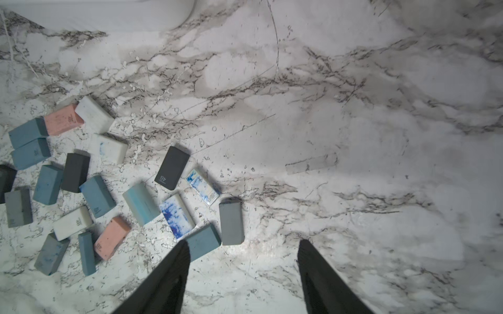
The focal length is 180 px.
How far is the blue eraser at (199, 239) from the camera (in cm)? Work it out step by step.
True span ≈ 2.7 cm
Endpoints: (195, 231), (208, 252)
Span in pixels = √((208 − 195)² + (252 − 231)²) = 25 px
Distance from the camera = focal length × true span ÷ span in pixels = 180 × 2.7 ÷ 25 = 19.4 cm
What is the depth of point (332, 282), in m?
0.07
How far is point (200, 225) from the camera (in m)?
0.22
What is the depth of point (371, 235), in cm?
19.6
